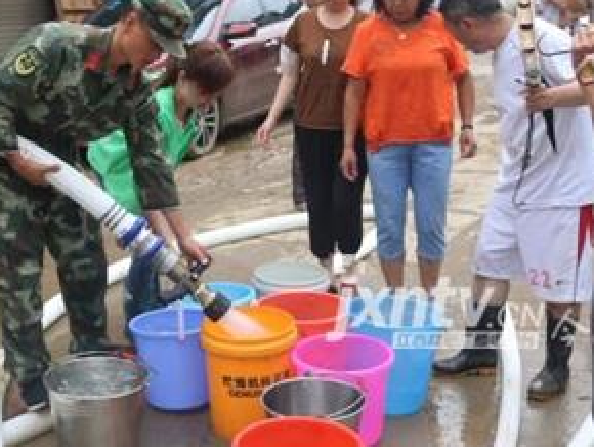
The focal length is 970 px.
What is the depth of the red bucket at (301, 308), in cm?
400.4
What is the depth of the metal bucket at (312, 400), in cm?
326.6
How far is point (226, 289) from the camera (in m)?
4.203
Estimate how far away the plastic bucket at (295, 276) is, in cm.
455.9
